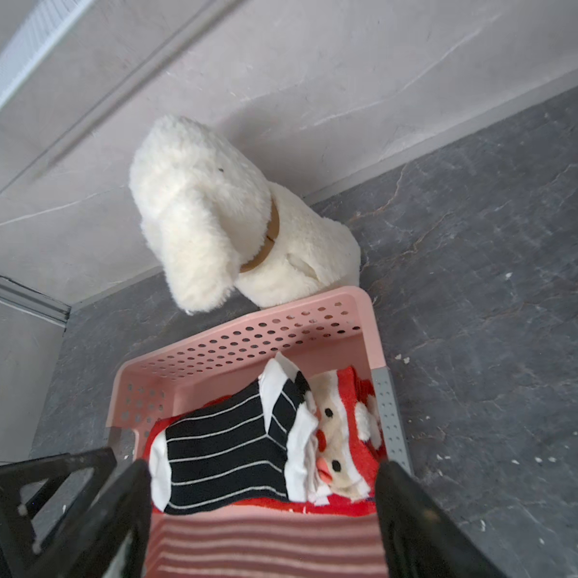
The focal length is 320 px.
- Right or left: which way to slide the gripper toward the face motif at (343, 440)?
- Right
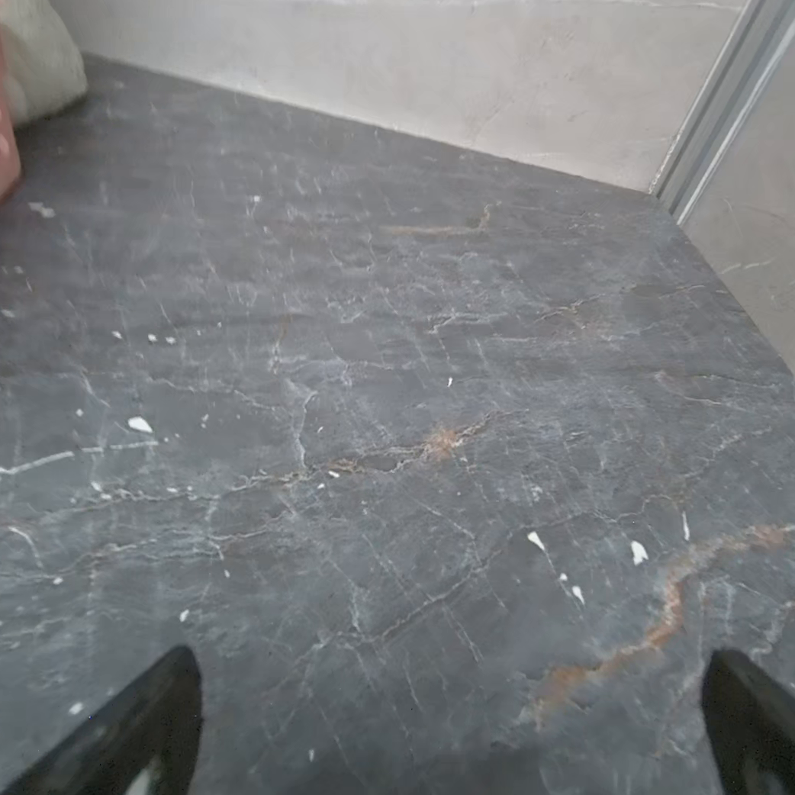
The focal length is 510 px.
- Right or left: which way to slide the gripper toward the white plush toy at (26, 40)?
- Left
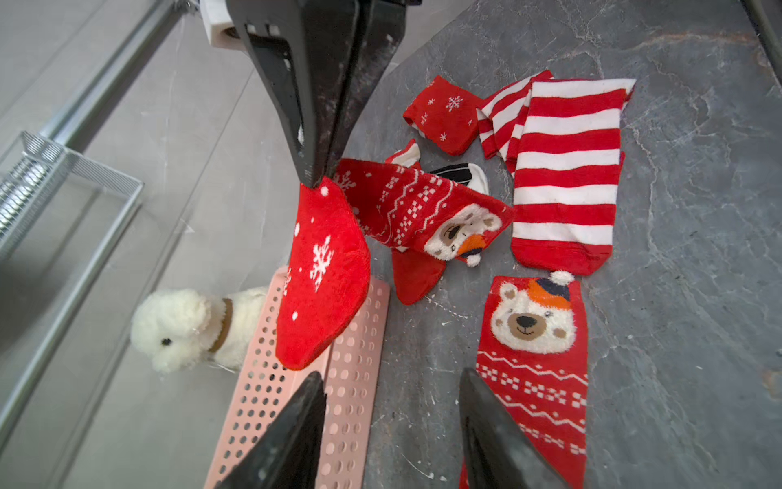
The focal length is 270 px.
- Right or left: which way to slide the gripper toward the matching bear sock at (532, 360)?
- Right
